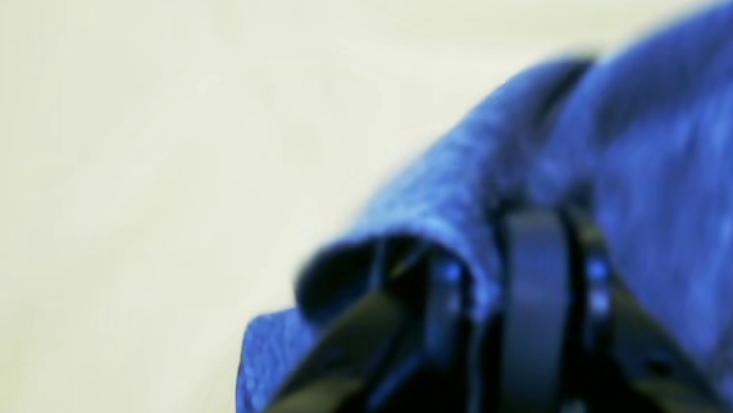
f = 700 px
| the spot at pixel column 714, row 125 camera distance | 178 mm |
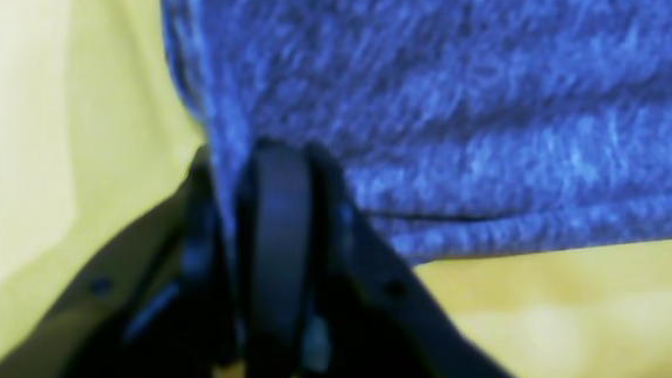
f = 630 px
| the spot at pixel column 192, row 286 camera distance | 87 mm |
